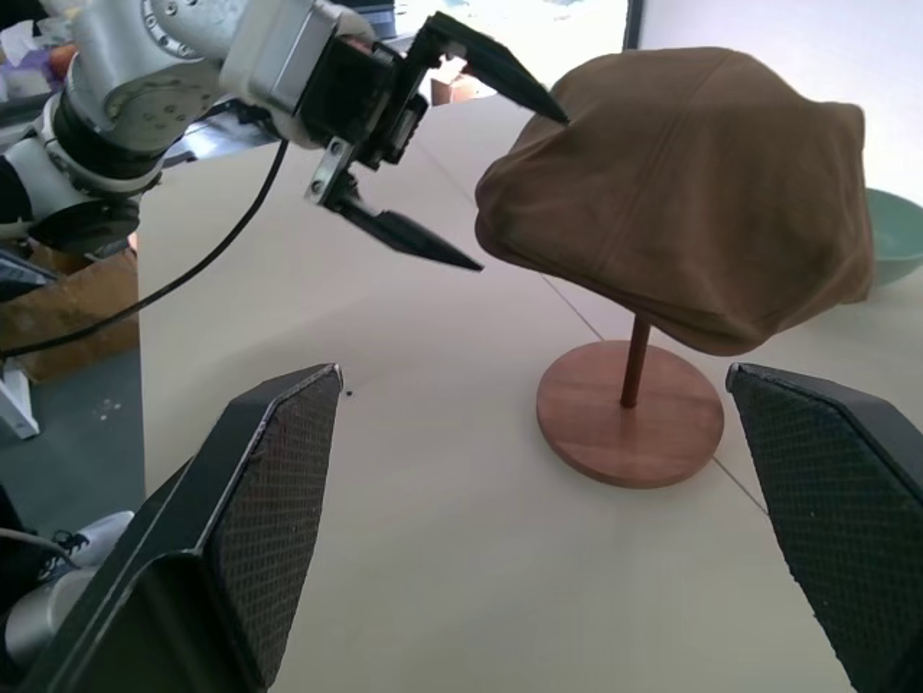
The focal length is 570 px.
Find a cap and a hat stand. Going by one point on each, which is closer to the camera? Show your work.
Cap: pixel (694, 189), depth ≈ 26.2 cm
Hat stand: pixel (632, 407), depth ≈ 41.4 cm
Comparison: 26.2 < 41.4
Answer: cap
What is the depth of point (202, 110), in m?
0.311
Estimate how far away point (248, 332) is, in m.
0.513
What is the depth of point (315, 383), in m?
0.089
